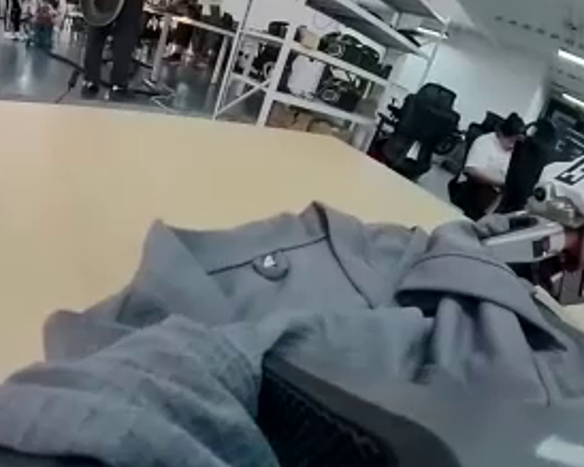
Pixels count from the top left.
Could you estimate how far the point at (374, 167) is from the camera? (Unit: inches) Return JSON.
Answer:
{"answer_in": 28.4}
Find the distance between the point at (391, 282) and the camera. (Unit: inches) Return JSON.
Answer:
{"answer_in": 11.7}
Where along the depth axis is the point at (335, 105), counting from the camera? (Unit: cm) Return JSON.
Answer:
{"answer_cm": 280.8}
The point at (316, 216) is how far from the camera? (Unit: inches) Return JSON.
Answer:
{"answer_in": 13.6}
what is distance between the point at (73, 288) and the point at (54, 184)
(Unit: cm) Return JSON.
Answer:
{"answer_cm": 13.2}
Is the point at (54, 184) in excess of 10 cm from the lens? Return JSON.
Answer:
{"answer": true}
